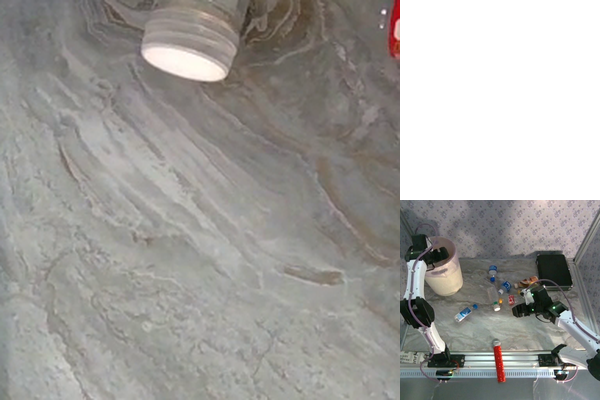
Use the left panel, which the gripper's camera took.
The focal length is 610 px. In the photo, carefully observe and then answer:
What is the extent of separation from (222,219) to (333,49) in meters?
0.090

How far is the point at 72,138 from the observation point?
0.312 meters

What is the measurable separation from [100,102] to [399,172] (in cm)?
14.9

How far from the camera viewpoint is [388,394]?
23.9 cm

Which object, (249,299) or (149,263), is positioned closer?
(249,299)

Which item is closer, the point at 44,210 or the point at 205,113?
the point at 205,113

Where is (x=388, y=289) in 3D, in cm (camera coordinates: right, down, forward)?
(7.4, 3.5, 24.5)

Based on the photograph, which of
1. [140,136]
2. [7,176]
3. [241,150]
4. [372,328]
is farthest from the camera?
[7,176]

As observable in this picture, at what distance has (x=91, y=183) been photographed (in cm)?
30.3

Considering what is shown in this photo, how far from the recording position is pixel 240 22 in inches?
10.15

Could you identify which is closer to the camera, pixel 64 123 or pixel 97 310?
pixel 97 310

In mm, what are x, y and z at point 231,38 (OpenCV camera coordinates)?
(13, -68, 254)

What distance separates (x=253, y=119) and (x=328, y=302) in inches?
3.41

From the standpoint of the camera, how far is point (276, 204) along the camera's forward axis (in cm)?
26.7

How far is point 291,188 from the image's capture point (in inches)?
10.46

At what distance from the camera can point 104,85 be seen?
0.310m

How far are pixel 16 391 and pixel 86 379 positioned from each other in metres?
0.040

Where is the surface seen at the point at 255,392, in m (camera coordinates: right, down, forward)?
(0.023, 0.080, 0.257)

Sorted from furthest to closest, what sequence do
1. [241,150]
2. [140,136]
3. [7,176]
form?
[7,176], [140,136], [241,150]

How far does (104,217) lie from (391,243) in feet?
0.437

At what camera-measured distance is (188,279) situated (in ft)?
0.906

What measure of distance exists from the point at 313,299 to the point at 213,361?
0.167ft

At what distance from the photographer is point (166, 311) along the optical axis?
0.277m
